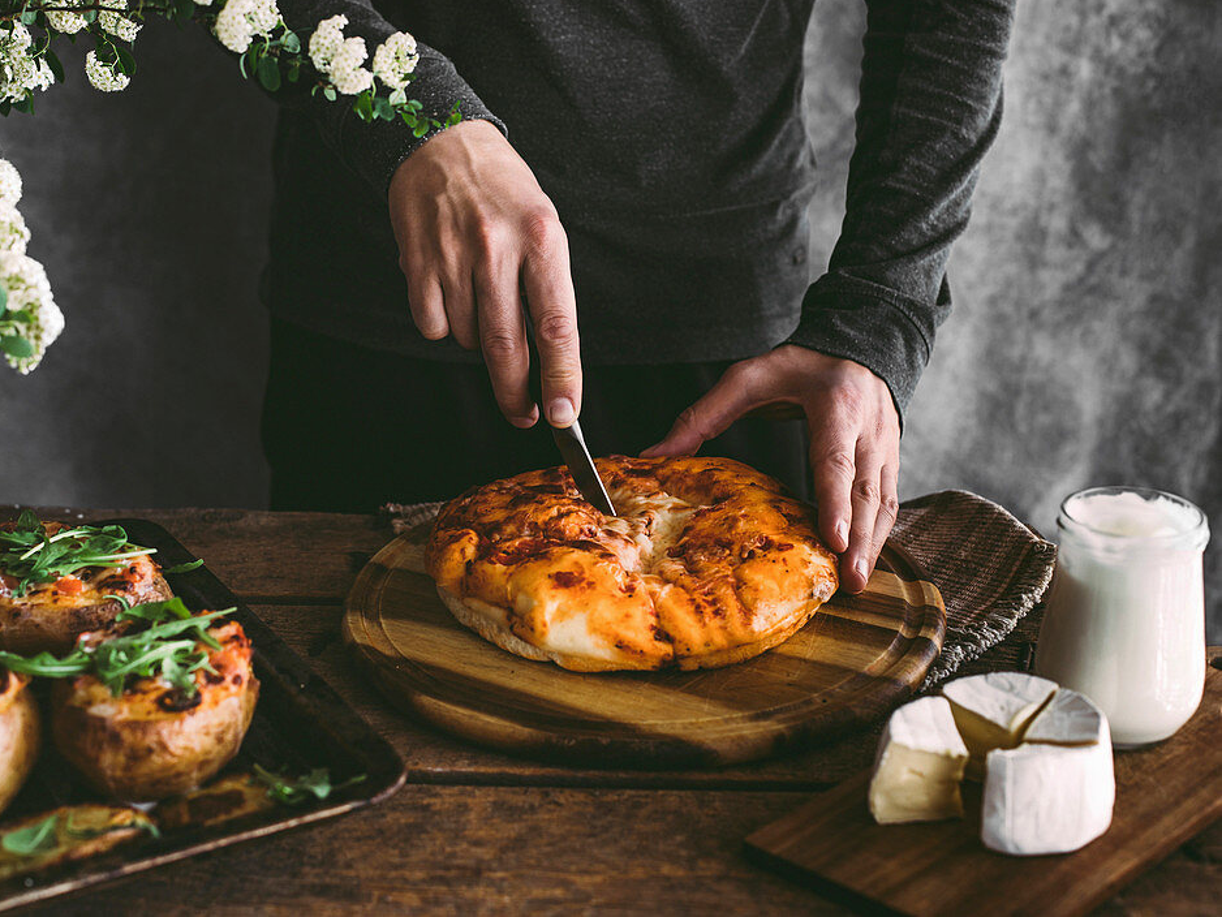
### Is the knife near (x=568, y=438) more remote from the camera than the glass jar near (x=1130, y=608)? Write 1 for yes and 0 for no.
1

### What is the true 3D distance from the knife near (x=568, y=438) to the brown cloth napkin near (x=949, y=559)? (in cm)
about 26.4 cm

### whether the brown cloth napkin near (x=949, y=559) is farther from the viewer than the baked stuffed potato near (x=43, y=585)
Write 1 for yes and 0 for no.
1

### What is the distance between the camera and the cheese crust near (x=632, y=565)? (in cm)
about 88.9 cm

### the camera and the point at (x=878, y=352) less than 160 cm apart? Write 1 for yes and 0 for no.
1

